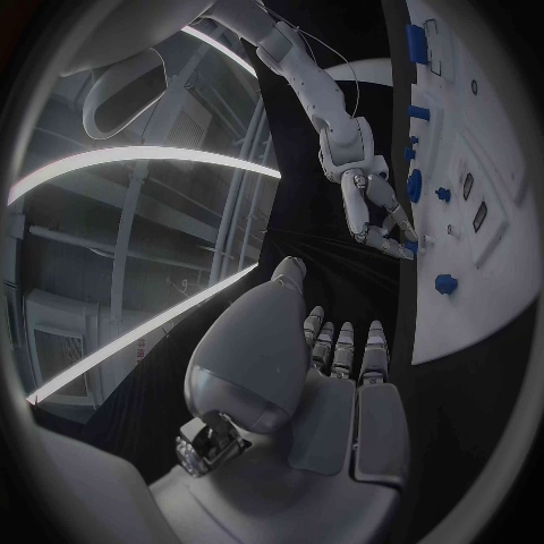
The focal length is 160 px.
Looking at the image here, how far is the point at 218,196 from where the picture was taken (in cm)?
242.1

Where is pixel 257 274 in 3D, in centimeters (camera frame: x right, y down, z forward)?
(-15.5, 0.3, 151.9)

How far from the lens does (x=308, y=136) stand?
3.746 feet

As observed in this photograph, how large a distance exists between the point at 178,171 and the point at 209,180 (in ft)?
1.76

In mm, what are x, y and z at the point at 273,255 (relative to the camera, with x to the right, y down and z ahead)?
(3, -145, 1461)

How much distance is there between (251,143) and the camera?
2.33 metres

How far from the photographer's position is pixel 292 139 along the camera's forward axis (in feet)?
4.11

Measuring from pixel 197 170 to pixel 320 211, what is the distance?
6.479 ft

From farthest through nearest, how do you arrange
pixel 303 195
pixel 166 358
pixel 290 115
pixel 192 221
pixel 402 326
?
1. pixel 192 221
2. pixel 303 195
3. pixel 290 115
4. pixel 166 358
5. pixel 402 326

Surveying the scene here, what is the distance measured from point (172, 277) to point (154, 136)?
1.75 m

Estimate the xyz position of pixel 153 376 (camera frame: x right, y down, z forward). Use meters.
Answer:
(-0.648, 0.444, 0.606)

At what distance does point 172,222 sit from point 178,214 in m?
0.12

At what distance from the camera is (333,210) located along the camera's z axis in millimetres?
1213

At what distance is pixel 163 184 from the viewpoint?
1.67 meters

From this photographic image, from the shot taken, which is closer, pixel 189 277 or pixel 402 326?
pixel 402 326

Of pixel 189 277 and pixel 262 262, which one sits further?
pixel 189 277

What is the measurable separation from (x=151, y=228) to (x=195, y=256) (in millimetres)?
794

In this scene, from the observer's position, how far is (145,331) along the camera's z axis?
1.13 m

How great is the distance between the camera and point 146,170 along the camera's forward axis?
4.683ft

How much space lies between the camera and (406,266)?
0.921 ft

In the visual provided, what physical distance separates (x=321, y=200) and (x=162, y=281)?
2.40m

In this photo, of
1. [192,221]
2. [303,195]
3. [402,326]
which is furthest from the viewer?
[192,221]
